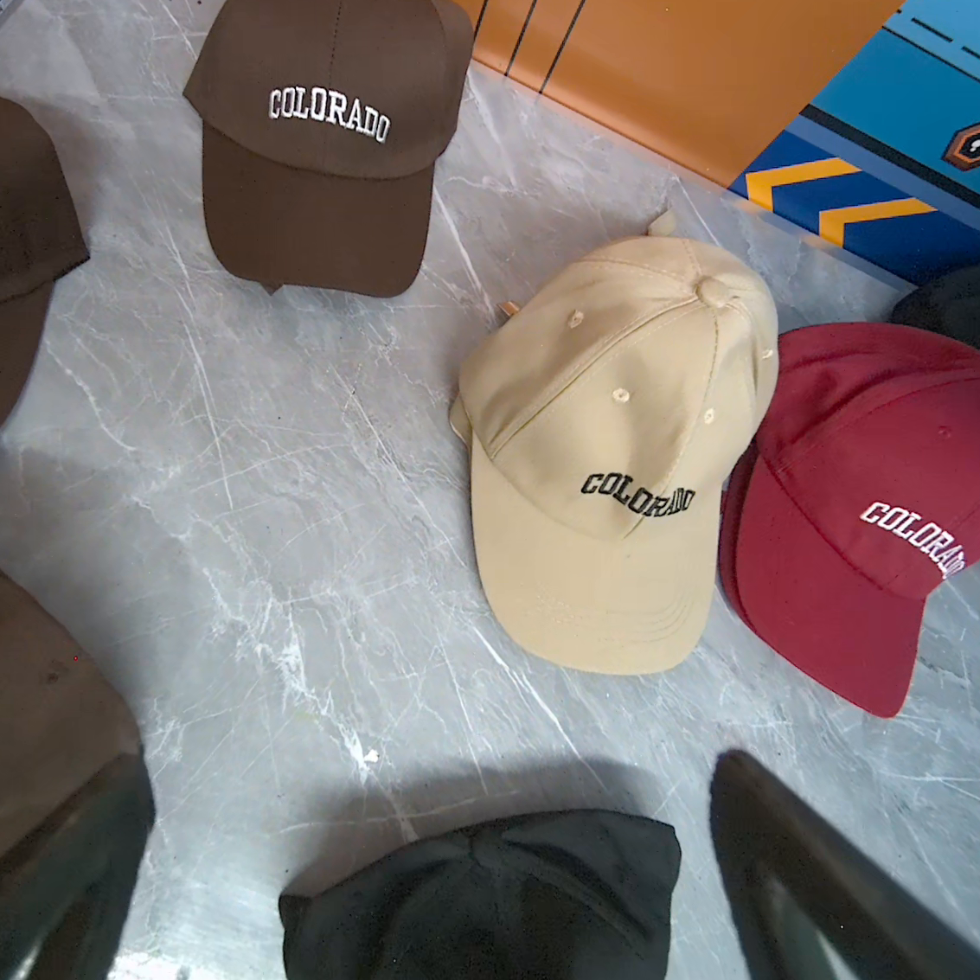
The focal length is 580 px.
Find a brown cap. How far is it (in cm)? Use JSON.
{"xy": [323, 92], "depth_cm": 35.9}
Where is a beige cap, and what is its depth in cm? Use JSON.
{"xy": [618, 391], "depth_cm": 30.7}
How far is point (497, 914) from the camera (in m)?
0.276
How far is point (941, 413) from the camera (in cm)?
36.3
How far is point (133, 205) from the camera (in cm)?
39.0
